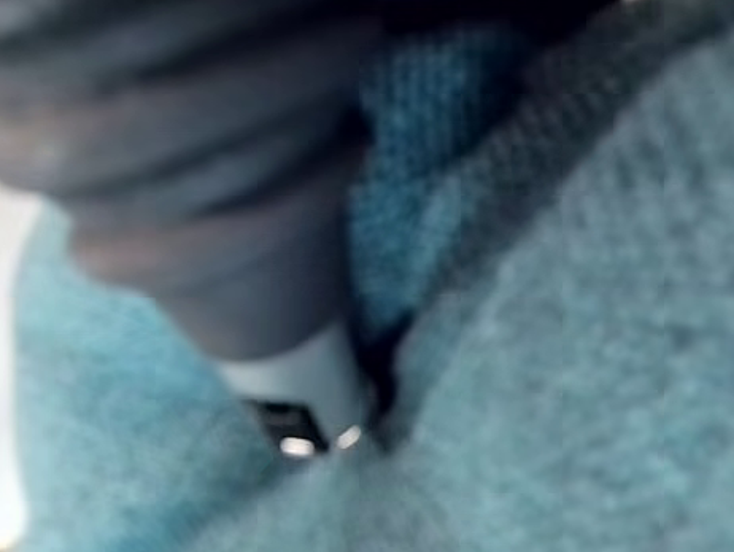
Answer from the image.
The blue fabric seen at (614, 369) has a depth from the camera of 5.6 cm.
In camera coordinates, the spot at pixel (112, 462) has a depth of 9.4 cm.
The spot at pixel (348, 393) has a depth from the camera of 8.2 cm.
